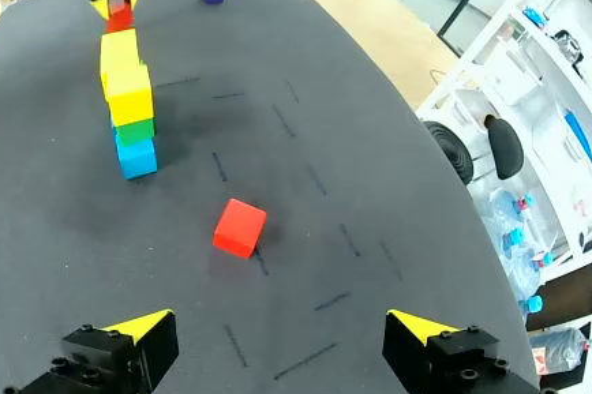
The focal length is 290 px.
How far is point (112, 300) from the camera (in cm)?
17.9
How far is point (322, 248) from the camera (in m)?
0.247
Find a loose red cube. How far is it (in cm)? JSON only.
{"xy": [239, 228], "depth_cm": 20.3}
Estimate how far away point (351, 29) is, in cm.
184.8
